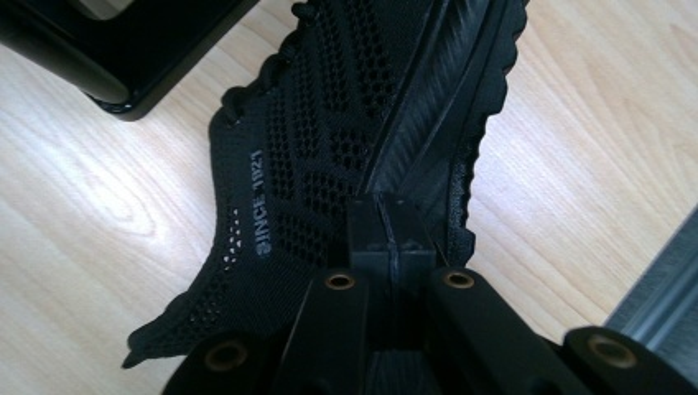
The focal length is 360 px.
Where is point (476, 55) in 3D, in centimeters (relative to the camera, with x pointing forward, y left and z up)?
(8.2, -2.9, 3.3)

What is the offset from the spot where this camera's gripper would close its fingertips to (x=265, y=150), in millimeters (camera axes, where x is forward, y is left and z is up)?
(18, 39, 24)

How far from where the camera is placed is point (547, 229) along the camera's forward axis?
7.98 inches

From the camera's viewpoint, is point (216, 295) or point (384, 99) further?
point (216, 295)

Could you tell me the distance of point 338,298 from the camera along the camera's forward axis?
66 mm

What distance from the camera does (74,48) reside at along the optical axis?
5.33 inches

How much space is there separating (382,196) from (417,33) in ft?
0.133

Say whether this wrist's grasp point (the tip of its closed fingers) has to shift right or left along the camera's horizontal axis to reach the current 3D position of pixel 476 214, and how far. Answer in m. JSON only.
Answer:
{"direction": "right", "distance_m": 0.063}

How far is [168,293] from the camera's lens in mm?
184

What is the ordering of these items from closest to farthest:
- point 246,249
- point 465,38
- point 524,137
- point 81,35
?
point 465,38
point 246,249
point 81,35
point 524,137

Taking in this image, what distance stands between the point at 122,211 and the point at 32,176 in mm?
48

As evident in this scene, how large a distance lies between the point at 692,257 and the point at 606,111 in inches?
3.87

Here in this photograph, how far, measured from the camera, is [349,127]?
9.4 cm

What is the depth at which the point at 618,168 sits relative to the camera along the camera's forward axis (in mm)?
208

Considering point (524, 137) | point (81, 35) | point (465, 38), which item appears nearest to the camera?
point (465, 38)

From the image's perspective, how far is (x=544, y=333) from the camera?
0.654 feet

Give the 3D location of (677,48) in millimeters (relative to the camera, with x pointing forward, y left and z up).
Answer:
(215, -198, 90)

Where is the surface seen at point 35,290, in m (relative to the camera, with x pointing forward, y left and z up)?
(0.179, 0.158, -0.047)

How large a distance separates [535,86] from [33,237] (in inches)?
11.13

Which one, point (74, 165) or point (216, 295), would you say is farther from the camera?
point (74, 165)

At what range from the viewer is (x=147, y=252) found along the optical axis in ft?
0.604

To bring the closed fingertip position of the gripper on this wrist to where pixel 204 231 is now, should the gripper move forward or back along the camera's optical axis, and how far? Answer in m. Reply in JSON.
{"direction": "forward", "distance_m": 0.075}

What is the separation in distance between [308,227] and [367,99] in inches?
1.50

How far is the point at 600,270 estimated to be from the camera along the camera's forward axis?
0.669ft

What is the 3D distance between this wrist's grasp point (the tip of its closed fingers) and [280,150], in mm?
38

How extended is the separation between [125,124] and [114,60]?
0.032 meters

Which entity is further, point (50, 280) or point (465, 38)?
point (50, 280)
